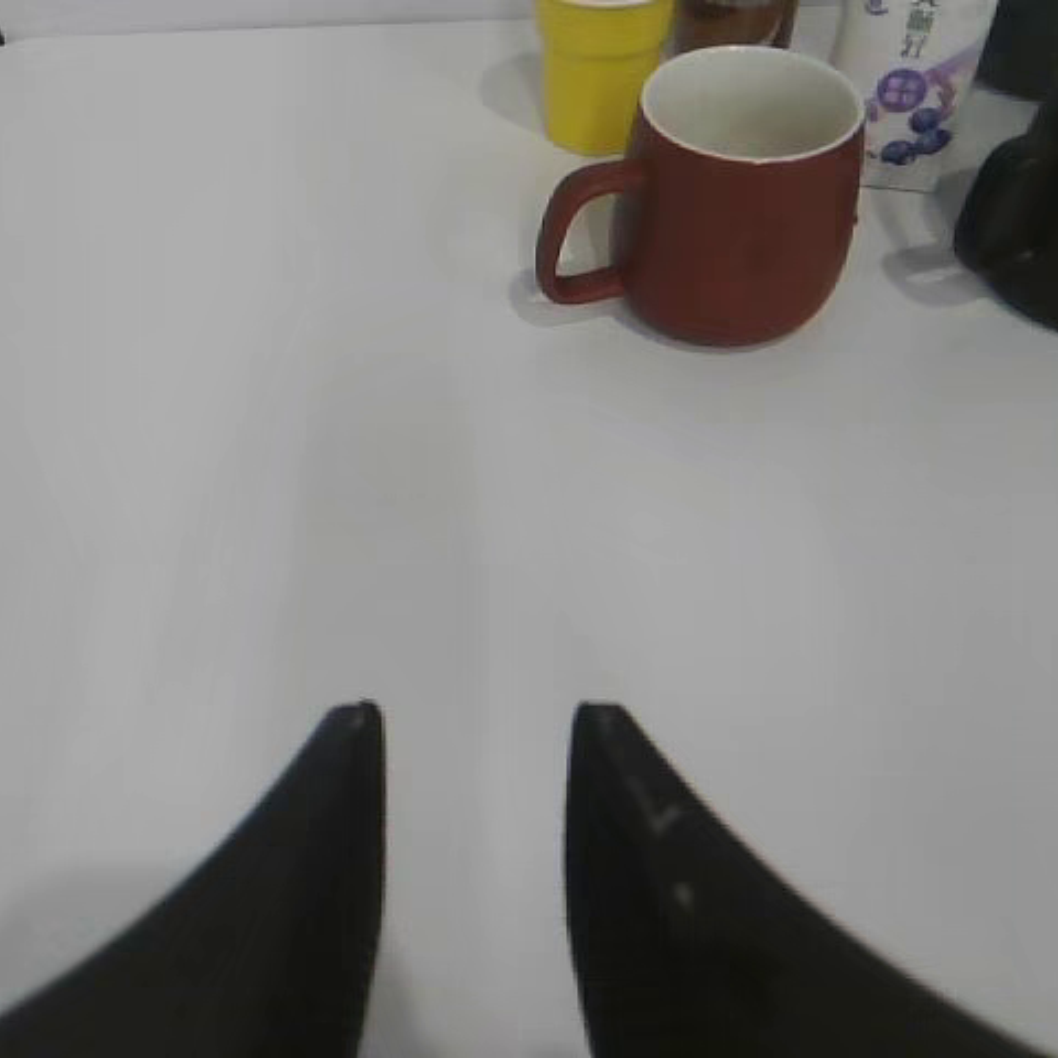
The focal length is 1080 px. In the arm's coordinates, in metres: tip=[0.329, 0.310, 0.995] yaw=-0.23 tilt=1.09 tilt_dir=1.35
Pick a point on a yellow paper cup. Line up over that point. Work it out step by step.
Yellow paper cup: pixel (602, 42)
Spot straight below the gripper: below the picture
Offset right in the picture ≈ 0.059 m
Offset up in the picture ≈ 0.398 m
Picture right, in the arm's axes = (cos(yaw), sin(yaw)) = (cos(-0.23), sin(-0.23)) = (0.974, -0.228)
Picture up, in the arm's axes = (-sin(yaw), cos(yaw)) = (0.228, 0.974)
Move = offset right × picture right + offset up × picture up = 0.059 × (0.974, -0.228) + 0.398 × (0.228, 0.974) = (0.148, 0.374) m
Target = tip + move = (0.329, 0.310) + (0.148, 0.374) = (0.477, 0.684) m
Length of the move = √(0.148² + 0.374²) = 0.402 m
Lined up already (within 0.02 m)? 0.402 ≥ 0.02, so no
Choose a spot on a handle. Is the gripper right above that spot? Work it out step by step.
Handle: pixel (1017, 197)
Spot straight below the gripper: below the picture
Offset right in the picture ≈ 0.194 m
Offset up in the picture ≈ 0.282 m
Picture right, in the arm's axes = (cos(yaw), sin(yaw)) = (cos(-0.23), sin(-0.23)) = (0.974, -0.228)
Picture up, in the arm's axes = (-sin(yaw), cos(yaw)) = (0.228, 0.974)
Move = offset right × picture right + offset up × picture up = 0.194 × (0.974, -0.228) + 0.282 × (0.228, 0.974) = (0.253, 0.230) m
Target = tip + move = (0.329, 0.310) + (0.253, 0.230) = (0.582, 0.540) m
Length of the move = √(0.253² + 0.230²) = 0.342 m
Lined up (within 0.02 m)? 0.342 ≥ 0.02, so no
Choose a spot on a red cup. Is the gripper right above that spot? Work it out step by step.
Red cup: pixel (735, 186)
Spot straight below the gripper: below the picture
Offset right in the picture ≈ 0.089 m
Offset up in the picture ≈ 0.264 m
Picture right, in the arm's axes = (cos(yaw), sin(yaw)) = (cos(-0.23), sin(-0.23)) = (0.974, -0.228)
Picture up, in the arm's axes = (-sin(yaw), cos(yaw)) = (0.228, 0.974)
Move = offset right × picture right + offset up × picture up = 0.089 × (0.974, -0.228) + 0.264 × (0.228, 0.974) = (0.147, 0.237) m
Target = tip + move = (0.329, 0.310) + (0.147, 0.237) = (0.476, 0.547) m
Length of the move = √(0.147² + 0.237²) = 0.279 m
Lined up (within 0.02 m)? 0.279 ≥ 0.02, so no
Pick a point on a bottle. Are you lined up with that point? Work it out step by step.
Bottle: pixel (911, 54)
Spot straight below the gripper: below the picture
Offset right in the picture ≈ 0.178 m
Offset up in the picture ≈ 0.369 m
Picture right, in the arm's axes = (cos(yaw), sin(yaw)) = (cos(-0.23), sin(-0.23)) = (0.974, -0.228)
Picture up, in the arm's axes = (-sin(yaw), cos(yaw)) = (0.228, 0.974)
Move = offset right × picture right + offset up × picture up = 0.178 × (0.974, -0.228) + 0.369 × (0.228, 0.974) = (0.258, 0.319) m
Target = tip + move = (0.329, 0.310) + (0.258, 0.319) = (0.587, 0.629) m
Length of the move = √(0.258² + 0.319²) = 0.410 m
Lined up (within 0.02 m)? 0.410 ≥ 0.02, so no
